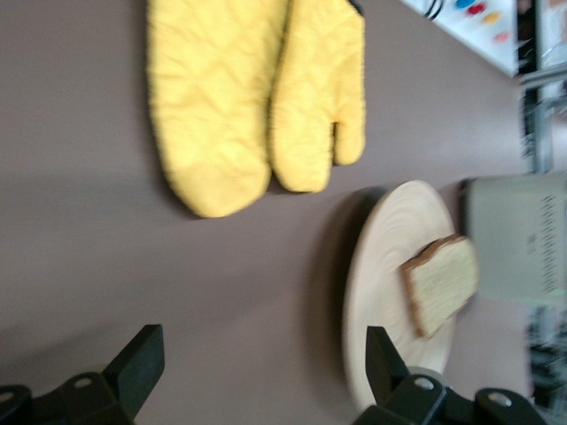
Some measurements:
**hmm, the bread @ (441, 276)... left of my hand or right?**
Hmm, right.

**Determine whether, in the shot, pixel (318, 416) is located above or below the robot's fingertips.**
Pixel (318, 416) appears below the robot's fingertips in the shot.

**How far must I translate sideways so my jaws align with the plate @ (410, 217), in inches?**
For the plate @ (410, 217): 6.8 in to the right.

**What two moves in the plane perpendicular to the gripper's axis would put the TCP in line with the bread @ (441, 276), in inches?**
In gripper coordinates, pointing the fingers straight at the bread @ (441, 276) calls for a shift of 8.9 in to the right and 1.9 in down.

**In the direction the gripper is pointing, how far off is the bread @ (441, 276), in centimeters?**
Roughly 30.9 cm ahead of the tips.

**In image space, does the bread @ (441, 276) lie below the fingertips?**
No.

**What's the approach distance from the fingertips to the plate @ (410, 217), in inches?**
The plate @ (410, 217) is 11.4 in ahead.

